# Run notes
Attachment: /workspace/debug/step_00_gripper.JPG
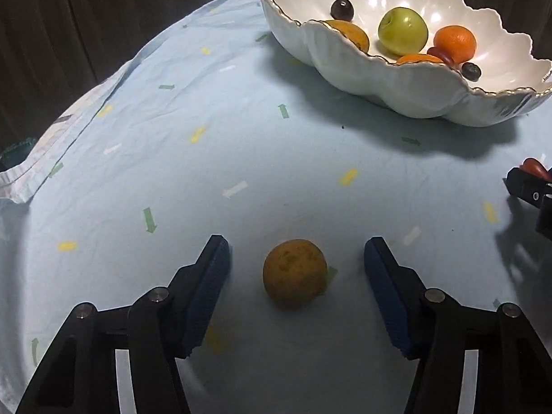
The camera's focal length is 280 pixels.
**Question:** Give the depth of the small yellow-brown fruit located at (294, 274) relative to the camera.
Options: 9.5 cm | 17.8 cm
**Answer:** 9.5 cm

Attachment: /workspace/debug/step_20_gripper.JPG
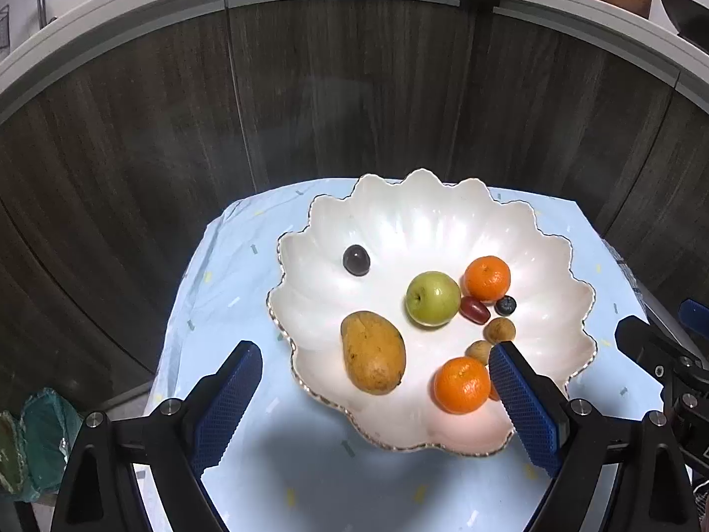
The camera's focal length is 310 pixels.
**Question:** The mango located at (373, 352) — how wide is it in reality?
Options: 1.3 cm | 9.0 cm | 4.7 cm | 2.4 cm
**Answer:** 4.7 cm

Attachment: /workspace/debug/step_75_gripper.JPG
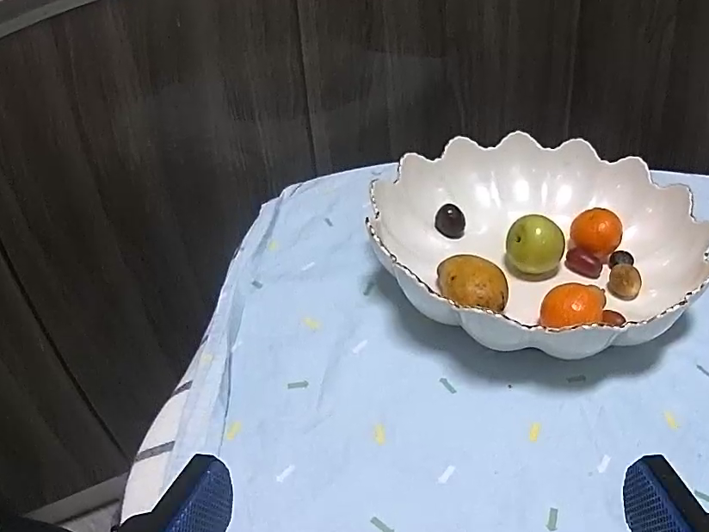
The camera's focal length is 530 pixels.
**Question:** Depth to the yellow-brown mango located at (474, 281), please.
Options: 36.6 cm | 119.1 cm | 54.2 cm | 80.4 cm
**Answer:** 36.6 cm

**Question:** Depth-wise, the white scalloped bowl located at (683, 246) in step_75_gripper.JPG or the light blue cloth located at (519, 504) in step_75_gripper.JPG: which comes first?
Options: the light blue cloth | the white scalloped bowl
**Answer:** the light blue cloth

